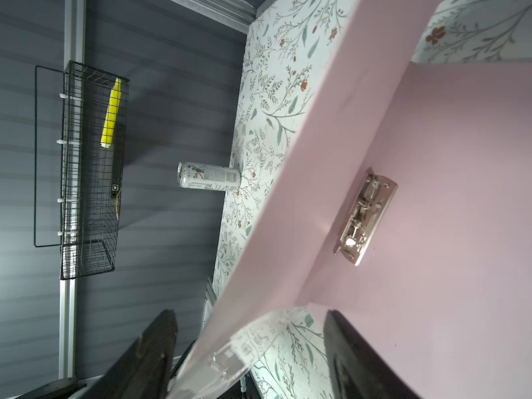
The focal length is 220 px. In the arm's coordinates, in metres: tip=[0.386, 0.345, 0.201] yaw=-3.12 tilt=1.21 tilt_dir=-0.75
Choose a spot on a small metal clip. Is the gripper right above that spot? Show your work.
Small metal clip: pixel (363, 215)
Spot straight below the gripper: (452, 289)
Gap right in the picture ≈ -0.065 m
Gap up in the picture ≈ 0.064 m
Picture right, in the arm's axes = (cos(yaw), sin(yaw)) = (cos(-3.12), sin(-3.12)) = (-1.000, -0.022)
Picture up, in the arm's axes = (-sin(yaw), cos(yaw)) = (0.022, -1.000)
Move = gap right × picture right + gap up × picture up = -0.065 × (-1.000, -0.022) + 0.064 × (0.022, -1.000) = (0.066, -0.063) m
Goal = tip + move = (0.386, 0.345) + (0.066, -0.063) = (0.452, 0.282) m
Length of the move = √(0.066² + (-0.063)²) = 0.091 m
Lined up (within 0.02 m)? 0.091 ≥ 0.02, so no
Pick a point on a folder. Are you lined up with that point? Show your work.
Folder: pixel (462, 242)
Spot straight below the gripper: (452, 289)
Gap right in the picture ≈ 0.013 m
Gap up in the picture ≈ 0.034 m
Picture right, in the arm's axes = (cos(yaw), sin(yaw)) = (cos(-3.12), sin(-3.12)) = (-1.000, -0.022)
Picture up, in the arm's axes = (-sin(yaw), cos(yaw)) = (0.022, -1.000)
Move = gap right × picture right + gap up × picture up = 0.013 × (-1.000, -0.022) + 0.034 × (0.022, -1.000) = (-0.012, -0.034) m
Goal = tip + move = (0.386, 0.345) + (-0.012, -0.034) = (0.374, 0.311) m
Length of the move = √((-0.012)² + (-0.034)²) = 0.036 m
Lined up (within 0.02 m)? 0.036 ≥ 0.02, so no
